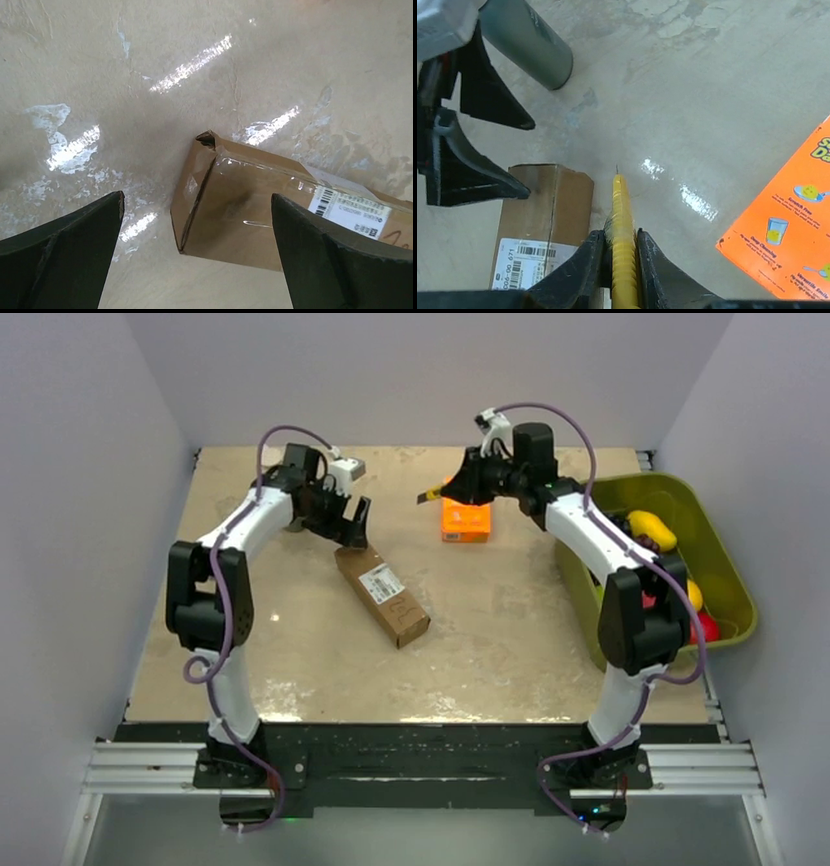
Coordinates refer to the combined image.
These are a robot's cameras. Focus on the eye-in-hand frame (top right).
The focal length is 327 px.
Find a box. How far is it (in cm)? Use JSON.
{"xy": [538, 218], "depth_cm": 33.3}
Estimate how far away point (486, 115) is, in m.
0.34
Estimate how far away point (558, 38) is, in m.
0.43
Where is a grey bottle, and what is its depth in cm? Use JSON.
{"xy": [527, 44], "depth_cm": 39.1}
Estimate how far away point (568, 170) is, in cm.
34.8
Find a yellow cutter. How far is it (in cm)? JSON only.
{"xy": [619, 218], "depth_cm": 14.2}
